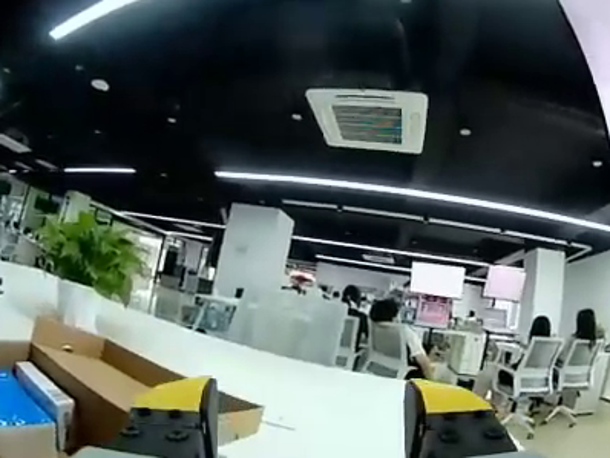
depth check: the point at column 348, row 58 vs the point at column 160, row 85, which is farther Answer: point at column 160, row 85
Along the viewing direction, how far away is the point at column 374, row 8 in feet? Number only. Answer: 5.4
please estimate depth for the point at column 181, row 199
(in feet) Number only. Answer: 15.8
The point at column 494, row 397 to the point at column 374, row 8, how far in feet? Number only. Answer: 11.0
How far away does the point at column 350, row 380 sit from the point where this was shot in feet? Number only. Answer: 3.1
